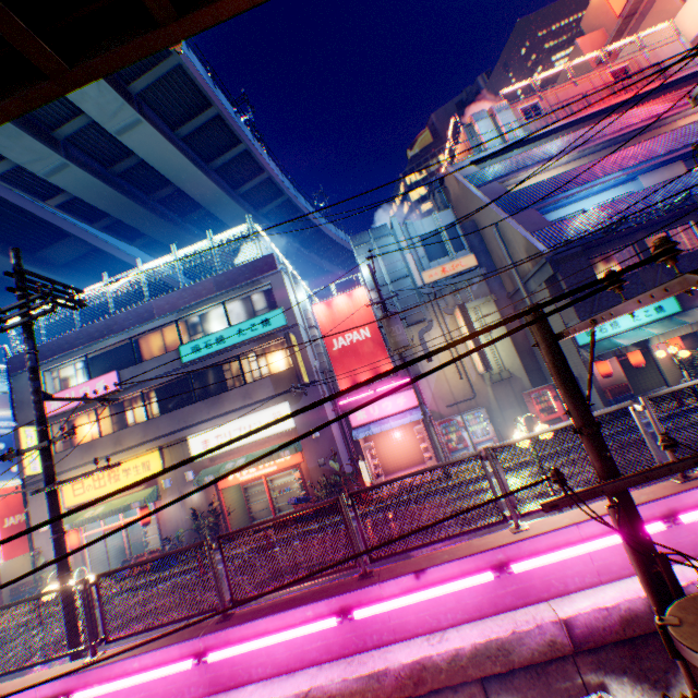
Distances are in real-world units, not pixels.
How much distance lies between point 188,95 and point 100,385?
17.8 meters

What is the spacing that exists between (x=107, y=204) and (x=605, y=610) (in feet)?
104

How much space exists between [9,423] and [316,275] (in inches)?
1307

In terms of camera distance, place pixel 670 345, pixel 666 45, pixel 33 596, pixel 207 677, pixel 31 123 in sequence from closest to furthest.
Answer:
pixel 207 677, pixel 33 596, pixel 670 345, pixel 31 123, pixel 666 45

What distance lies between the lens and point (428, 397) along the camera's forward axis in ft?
57.7

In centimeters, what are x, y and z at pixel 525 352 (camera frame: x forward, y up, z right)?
(1966, -21, 992)

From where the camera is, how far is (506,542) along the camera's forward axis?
5129mm

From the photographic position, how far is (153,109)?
21047 mm

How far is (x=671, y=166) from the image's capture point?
17781mm

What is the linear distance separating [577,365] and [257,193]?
27.9 meters

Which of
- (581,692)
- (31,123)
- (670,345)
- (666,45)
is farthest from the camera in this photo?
(666,45)

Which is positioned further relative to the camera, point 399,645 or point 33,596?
point 33,596

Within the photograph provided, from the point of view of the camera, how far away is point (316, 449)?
1619 centimetres

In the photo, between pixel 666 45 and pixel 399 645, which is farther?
pixel 666 45

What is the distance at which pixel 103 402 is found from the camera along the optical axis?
9.81 metres

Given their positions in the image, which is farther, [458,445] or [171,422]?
[171,422]

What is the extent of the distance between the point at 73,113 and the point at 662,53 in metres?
36.8

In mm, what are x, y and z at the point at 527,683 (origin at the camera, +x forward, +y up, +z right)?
(4504, -4314, 2301)

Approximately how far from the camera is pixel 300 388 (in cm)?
1677

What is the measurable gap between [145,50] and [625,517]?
8.33 m

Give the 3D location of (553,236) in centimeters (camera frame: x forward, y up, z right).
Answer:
(1565, 506, 917)

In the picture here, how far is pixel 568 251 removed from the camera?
1497cm

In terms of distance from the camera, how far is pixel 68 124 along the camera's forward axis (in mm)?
19922
